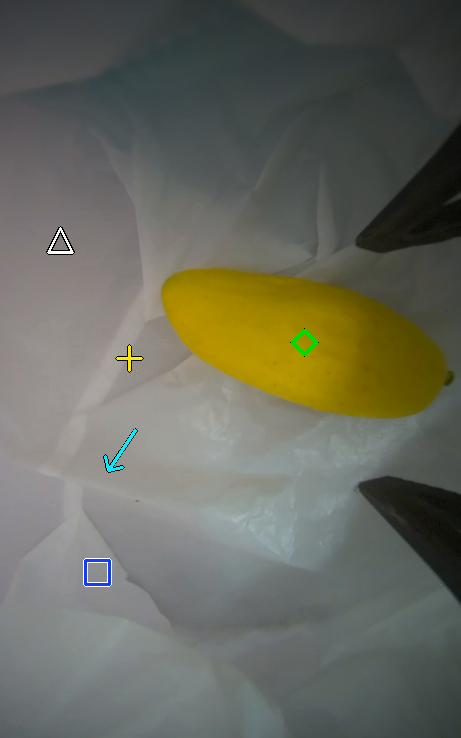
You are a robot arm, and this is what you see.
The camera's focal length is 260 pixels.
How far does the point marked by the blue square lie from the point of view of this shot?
~20.1 centimeters.
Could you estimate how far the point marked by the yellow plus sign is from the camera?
~18.6 centimeters.
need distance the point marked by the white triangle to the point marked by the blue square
~25.8 centimeters.
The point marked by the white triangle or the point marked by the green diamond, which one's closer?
The point marked by the green diamond.
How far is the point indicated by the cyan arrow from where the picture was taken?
~19.4 centimeters.
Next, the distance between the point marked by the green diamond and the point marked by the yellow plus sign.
~11.9 centimeters.
